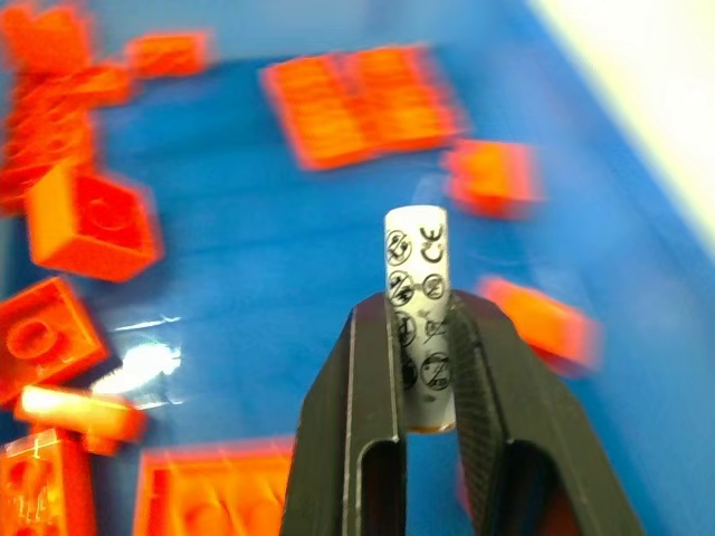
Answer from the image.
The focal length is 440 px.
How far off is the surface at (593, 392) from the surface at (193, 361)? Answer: The vector from the surface at (193, 361) to the surface at (593, 392) has a length of 14.1 cm.
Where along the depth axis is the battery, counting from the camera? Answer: The battery appears at a camera distance of 9.2 cm.
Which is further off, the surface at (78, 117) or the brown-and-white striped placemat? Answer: This photo doesn't show any brown-and-white striped placemat.
